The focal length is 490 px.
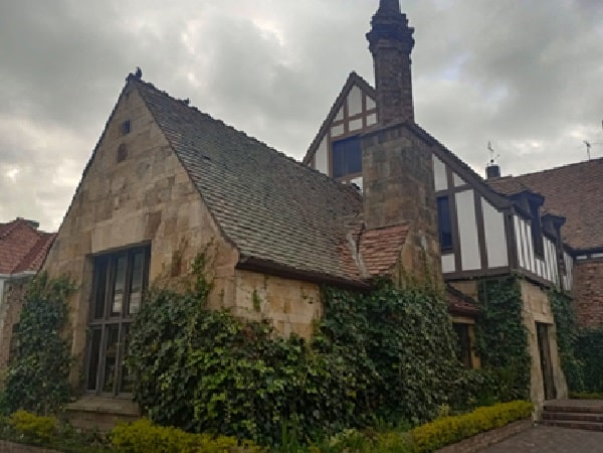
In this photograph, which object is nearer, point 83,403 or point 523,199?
point 83,403

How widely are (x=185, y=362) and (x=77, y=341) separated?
10.7 feet

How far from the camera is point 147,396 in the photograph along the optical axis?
7027 mm

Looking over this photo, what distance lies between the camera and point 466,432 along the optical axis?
8438 mm

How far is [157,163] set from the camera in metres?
8.59

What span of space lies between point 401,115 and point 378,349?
5810 mm

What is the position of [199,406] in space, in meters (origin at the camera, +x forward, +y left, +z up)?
(6.21, 1.29, -2.27)

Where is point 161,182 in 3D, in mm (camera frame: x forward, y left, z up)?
(8391, 2396, 747)

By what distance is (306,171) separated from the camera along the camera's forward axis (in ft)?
42.8

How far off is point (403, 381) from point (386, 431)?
1169mm

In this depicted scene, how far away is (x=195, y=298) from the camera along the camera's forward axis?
23.3 ft

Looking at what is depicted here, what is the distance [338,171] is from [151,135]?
9.13m

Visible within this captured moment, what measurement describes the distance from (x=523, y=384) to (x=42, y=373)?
10556mm

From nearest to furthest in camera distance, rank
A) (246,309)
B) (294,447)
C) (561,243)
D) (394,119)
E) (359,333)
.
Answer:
(294,447)
(246,309)
(359,333)
(394,119)
(561,243)

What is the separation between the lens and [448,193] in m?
13.6

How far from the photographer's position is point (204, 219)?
7.51 m

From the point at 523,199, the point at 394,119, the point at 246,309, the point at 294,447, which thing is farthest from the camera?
the point at 523,199

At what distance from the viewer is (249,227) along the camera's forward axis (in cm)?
808

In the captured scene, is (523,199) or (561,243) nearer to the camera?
(523,199)

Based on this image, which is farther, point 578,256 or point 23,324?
point 578,256

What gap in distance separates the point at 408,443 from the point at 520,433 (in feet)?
16.5

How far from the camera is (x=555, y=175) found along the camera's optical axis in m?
21.0

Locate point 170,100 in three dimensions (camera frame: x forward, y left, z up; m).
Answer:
(10.21, 2.73, 2.62)
